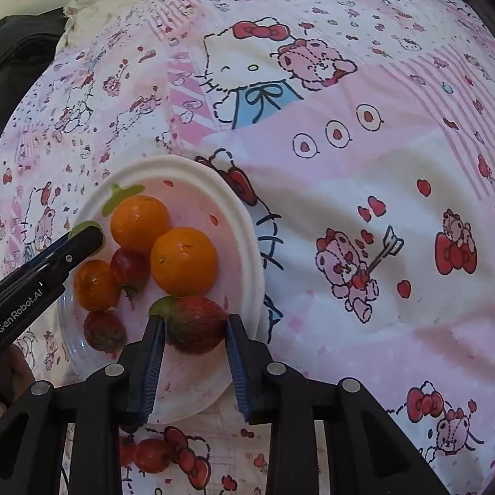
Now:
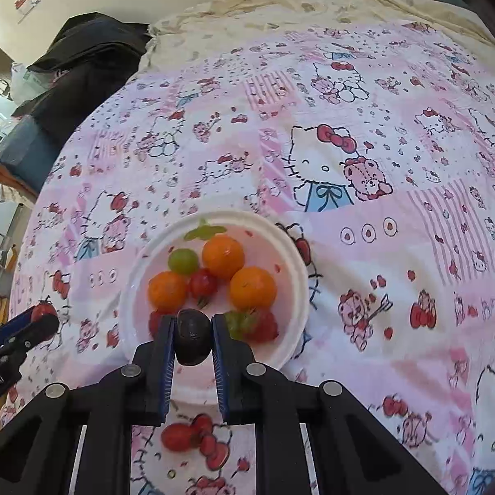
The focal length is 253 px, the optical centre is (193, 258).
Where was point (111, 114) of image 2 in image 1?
[31, 106]
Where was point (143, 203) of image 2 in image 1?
[64, 187]
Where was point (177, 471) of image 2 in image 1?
[163, 489]
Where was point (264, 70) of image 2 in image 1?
[169, 0]
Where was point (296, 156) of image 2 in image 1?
[214, 68]
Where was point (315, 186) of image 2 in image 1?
[242, 93]
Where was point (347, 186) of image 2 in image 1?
[288, 79]
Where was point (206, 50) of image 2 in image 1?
[119, 8]
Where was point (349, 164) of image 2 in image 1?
[284, 52]
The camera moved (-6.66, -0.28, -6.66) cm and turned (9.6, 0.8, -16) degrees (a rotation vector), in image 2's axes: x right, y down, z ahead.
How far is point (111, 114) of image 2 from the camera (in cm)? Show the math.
Same point in image 1: (31, 106)
Lens distortion: too large to triangulate
Depth ≈ 50.3 cm
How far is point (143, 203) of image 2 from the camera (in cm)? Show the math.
Same point in image 1: (64, 187)
Lens distortion: too large to triangulate
Depth ≈ 34.9 cm
